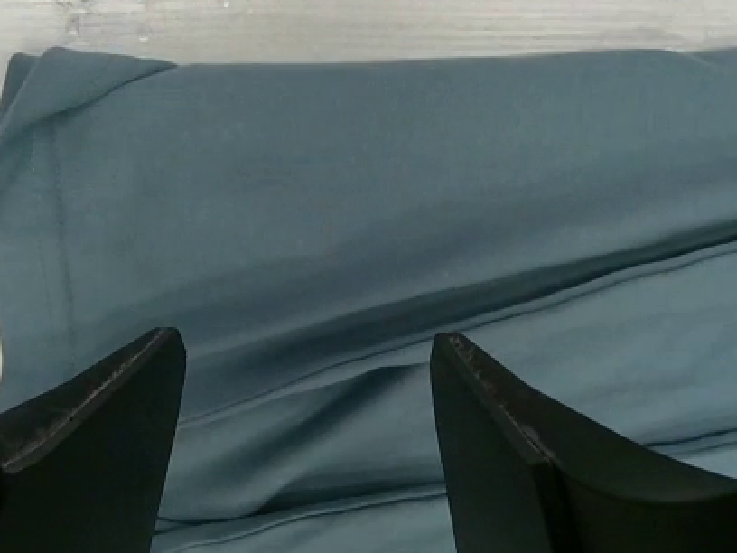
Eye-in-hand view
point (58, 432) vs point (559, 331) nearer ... point (58, 432)
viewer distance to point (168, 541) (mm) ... 255
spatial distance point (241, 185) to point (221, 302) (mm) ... 41
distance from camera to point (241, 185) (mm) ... 226
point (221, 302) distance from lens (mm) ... 237
